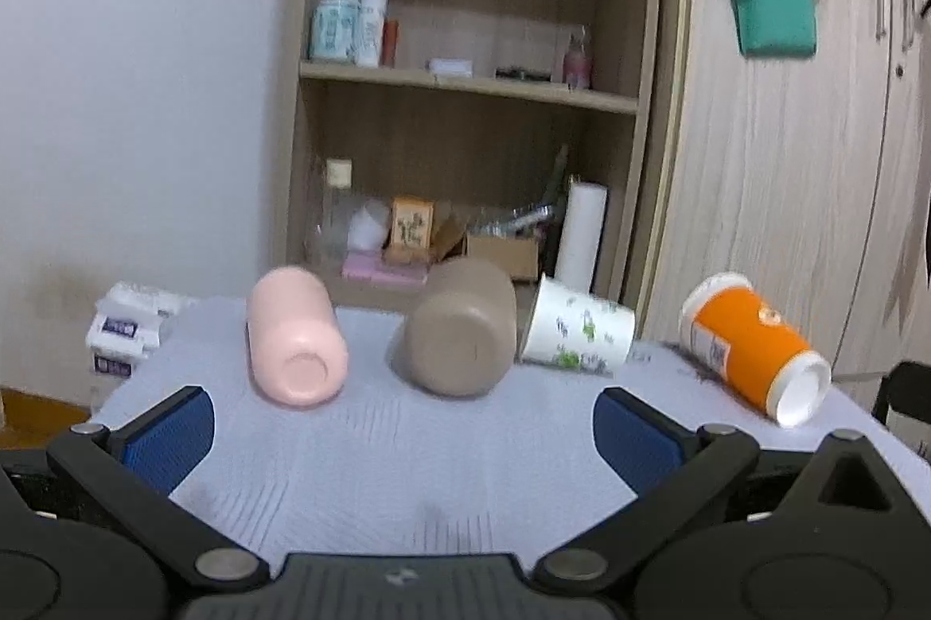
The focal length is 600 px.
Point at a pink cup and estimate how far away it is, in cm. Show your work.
Position in the image: (299, 357)
Edge pixels: (250, 352), (337, 323)
Size in pixels = sqrt((337 - 250)^2 + (352 - 323)^2) = 92 px
Actual size: about 5.5 cm
Depth = focal length * actual size / size in pixels = 600 * 5.5 / 92 = 35.9 cm
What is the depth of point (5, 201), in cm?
115.5
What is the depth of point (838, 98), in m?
0.651
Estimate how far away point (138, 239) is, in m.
1.176
